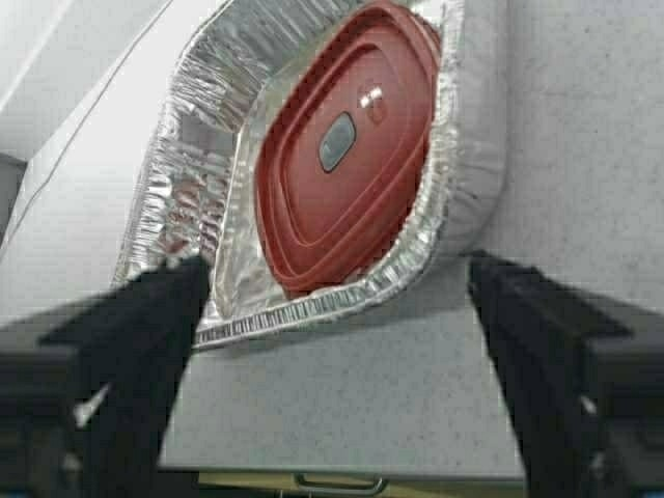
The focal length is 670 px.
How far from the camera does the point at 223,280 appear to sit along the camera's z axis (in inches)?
18.84

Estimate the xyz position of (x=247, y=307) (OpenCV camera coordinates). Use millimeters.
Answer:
(-76, 50, 447)

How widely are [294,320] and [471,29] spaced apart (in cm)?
14.7

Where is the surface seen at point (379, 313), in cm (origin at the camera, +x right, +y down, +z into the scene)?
(0.9, 4.1, 34.0)

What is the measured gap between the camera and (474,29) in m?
0.27

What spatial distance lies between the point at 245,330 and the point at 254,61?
26.4cm

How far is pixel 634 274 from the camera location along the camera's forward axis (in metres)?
0.23

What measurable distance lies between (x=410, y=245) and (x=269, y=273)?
0.679ft

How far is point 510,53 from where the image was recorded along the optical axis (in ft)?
1.07

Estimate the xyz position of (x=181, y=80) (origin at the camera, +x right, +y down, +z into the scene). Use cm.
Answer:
(-13.8, -11.7, 50.7)

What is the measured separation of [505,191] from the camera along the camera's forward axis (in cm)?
29.9

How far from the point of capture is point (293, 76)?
514 mm

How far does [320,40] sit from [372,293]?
0.29 m

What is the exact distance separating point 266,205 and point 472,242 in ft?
0.53

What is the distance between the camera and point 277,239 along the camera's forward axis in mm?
389

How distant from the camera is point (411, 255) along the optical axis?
249 mm

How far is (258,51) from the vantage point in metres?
0.52
